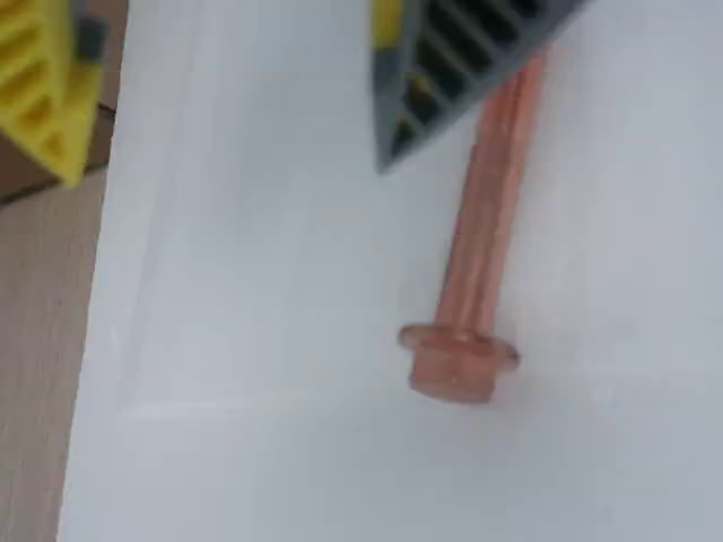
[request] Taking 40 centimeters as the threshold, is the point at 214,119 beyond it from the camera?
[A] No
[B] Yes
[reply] [A] No
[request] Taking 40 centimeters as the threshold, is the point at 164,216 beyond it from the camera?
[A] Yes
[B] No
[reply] [B] No
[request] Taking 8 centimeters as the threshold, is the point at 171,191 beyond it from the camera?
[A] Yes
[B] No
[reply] [A] Yes
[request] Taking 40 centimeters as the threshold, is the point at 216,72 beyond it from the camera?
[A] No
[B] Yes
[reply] [A] No
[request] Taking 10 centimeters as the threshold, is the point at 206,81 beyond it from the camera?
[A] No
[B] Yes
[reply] [B] Yes
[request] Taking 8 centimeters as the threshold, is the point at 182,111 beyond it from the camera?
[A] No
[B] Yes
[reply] [B] Yes
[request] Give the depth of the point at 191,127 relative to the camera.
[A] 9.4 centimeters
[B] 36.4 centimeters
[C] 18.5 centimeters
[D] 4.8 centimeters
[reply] [C] 18.5 centimeters
